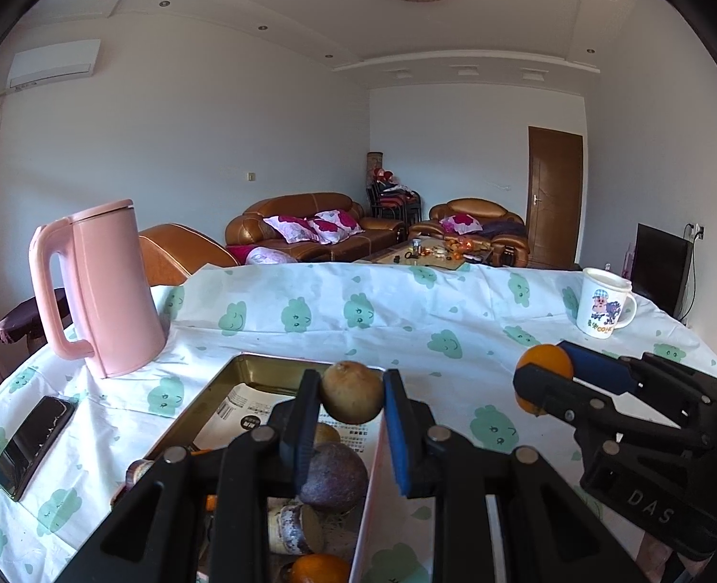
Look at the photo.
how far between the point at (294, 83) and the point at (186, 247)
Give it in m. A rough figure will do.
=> 2.9 m
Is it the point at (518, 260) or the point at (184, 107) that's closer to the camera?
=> the point at (184, 107)
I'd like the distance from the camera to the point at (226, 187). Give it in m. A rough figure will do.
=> 2.5 m
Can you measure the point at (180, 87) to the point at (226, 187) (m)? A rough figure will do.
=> 1.1 m
